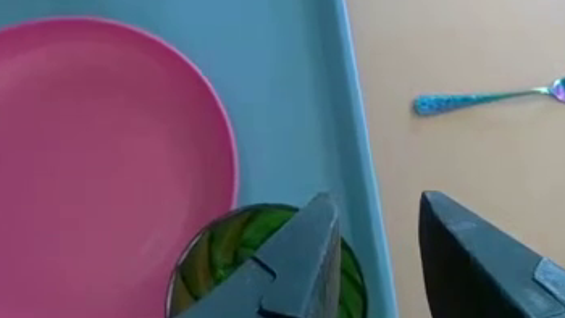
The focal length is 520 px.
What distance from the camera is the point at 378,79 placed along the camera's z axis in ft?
1.437

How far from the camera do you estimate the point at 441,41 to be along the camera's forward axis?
44.8 cm

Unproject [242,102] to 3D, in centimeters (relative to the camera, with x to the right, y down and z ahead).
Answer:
(-3.1, -4.6, 42.7)

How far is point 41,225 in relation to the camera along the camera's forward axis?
397mm

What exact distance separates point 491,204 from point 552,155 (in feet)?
0.235

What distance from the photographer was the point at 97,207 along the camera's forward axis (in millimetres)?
401

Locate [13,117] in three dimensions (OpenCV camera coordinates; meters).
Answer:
(-0.202, -0.032, 0.418)

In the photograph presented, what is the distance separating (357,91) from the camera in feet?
1.360

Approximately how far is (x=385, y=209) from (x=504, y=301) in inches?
13.70

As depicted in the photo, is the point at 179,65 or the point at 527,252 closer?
the point at 527,252

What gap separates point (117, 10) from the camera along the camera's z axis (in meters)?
0.450

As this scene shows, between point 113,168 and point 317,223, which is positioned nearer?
point 317,223

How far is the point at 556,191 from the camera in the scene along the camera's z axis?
16.22 inches

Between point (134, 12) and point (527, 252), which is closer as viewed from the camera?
point (527, 252)

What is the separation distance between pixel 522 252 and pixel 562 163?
1.302 ft

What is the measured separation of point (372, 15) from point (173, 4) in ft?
0.562

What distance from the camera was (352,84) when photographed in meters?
0.416
